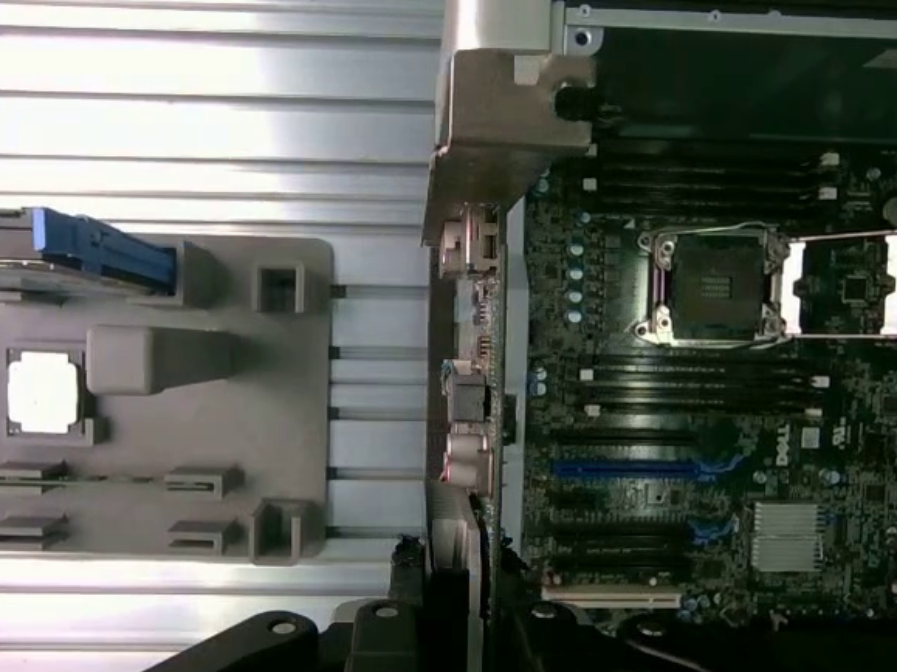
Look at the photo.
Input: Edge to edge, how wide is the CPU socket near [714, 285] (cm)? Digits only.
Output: 8.3
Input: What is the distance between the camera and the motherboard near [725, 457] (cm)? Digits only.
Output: 38.8
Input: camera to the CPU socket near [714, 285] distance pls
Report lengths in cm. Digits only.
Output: 38.1
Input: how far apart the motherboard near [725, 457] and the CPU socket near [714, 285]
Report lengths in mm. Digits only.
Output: 110
